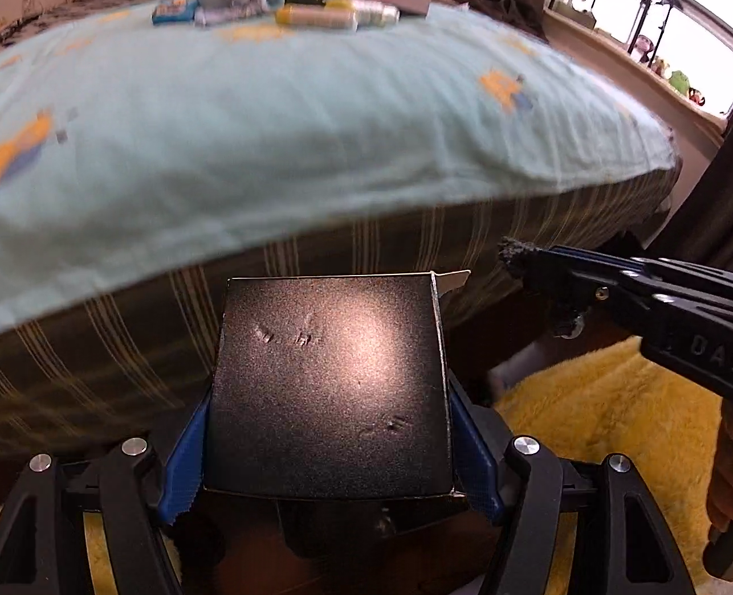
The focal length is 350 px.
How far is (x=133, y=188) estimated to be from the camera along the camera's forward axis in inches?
4.07

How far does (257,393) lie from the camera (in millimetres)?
94

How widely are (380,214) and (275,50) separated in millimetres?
122

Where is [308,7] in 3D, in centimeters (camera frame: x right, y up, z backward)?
(-4.1, 23.5, -21.0)

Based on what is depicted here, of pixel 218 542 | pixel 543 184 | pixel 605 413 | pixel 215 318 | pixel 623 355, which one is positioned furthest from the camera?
pixel 218 542

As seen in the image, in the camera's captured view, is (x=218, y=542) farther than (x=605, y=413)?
Yes

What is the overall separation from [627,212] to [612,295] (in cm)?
39.9

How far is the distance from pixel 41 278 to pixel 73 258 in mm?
17

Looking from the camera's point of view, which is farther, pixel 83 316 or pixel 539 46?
pixel 539 46

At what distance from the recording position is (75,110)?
0.11 meters

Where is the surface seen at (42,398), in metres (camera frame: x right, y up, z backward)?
(-0.161, -0.054, -0.114)

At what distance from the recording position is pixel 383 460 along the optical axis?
0.09 m

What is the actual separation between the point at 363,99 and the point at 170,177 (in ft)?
0.31

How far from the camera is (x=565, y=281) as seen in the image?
130 millimetres

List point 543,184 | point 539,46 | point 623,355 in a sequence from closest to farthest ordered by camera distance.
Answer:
point 543,184
point 623,355
point 539,46

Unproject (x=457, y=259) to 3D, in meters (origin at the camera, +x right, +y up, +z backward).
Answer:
(0.056, 0.023, -0.209)

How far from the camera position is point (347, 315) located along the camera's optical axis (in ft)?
0.35

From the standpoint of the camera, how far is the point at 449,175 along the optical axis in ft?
0.55

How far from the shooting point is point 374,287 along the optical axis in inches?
4.38

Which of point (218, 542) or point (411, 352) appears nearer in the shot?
point (411, 352)

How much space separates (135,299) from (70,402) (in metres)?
0.09

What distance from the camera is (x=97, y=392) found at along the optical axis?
13.5cm

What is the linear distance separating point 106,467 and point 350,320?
0.260ft
